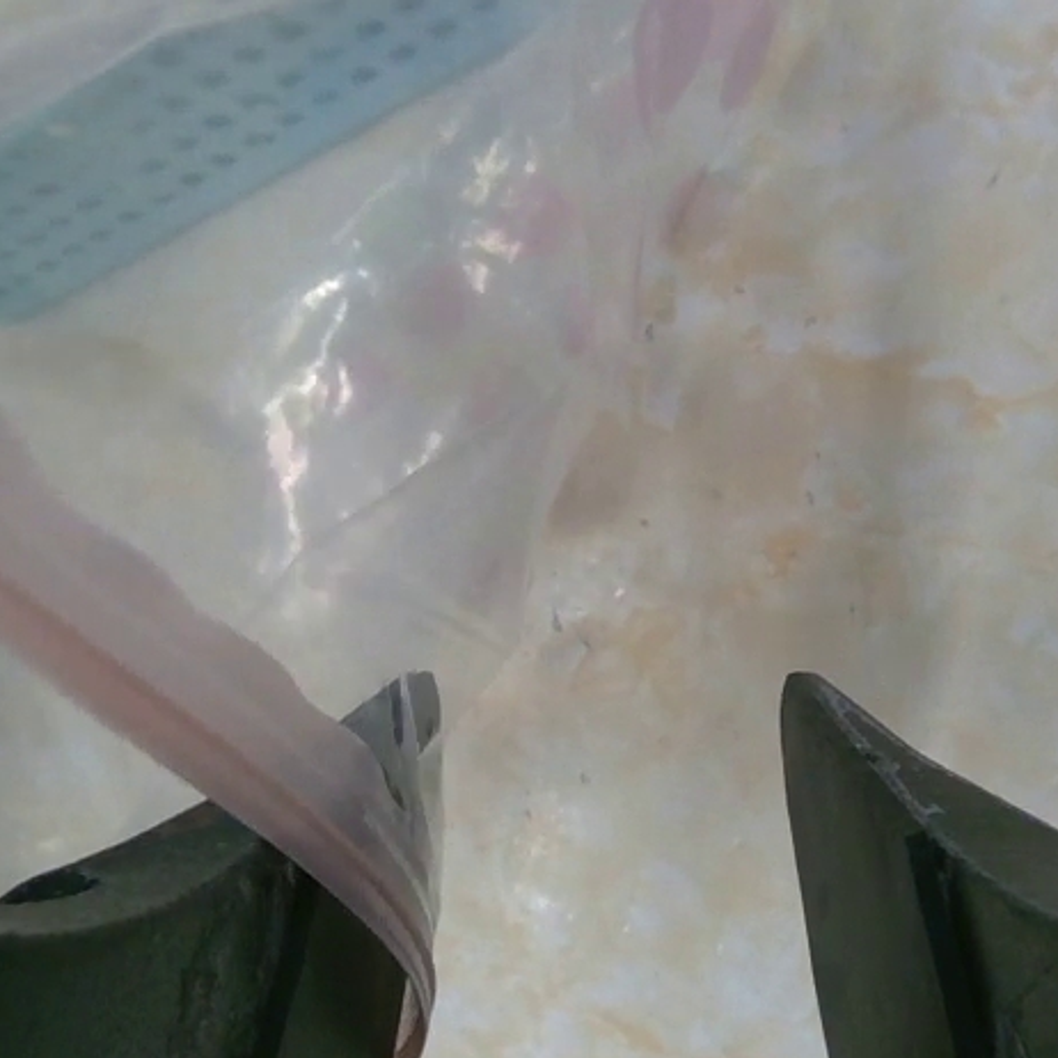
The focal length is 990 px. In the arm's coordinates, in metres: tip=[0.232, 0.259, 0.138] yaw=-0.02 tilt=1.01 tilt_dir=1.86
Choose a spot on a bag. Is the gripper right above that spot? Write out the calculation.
Bag: at (154, 330)
Spot straight below the gripper: (825, 666)
Error right in the picture ≈ -0.249 m
Error up in the picture ≈ 0.119 m
Picture right, in the arm's axes = (cos(yaw), sin(yaw)) = (cos(-0.02), sin(-0.02)) = (1.000, -0.020)
Picture up, in the arm's axes = (-sin(yaw), cos(yaw)) = (0.020, 1.000)
Move = error right · picture right + error up · picture up = -0.249 · (1.000, -0.020) + 0.119 · (0.020, 1.000) = (-0.247, 0.124) m
New position = tip + move = (0.232, 0.259) + (-0.247, 0.124) = (-0.015, 0.383) m
Distance to move = √((-0.247)² + 0.124²) = 0.276 m
Lined up (within 0.02 m)? 0.276 ≥ 0.02, so no
